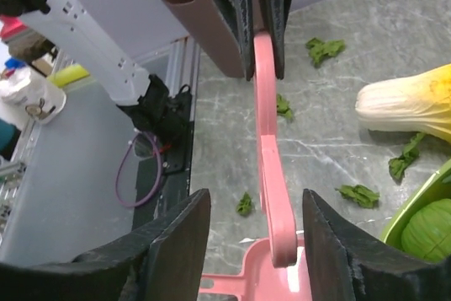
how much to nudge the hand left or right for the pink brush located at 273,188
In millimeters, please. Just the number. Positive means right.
+8
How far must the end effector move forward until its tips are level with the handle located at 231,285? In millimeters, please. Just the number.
81
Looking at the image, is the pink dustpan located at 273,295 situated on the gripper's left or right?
right
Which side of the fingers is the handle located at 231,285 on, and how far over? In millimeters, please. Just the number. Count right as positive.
-46
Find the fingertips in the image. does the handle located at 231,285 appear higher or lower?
lower
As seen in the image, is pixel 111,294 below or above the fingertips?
below
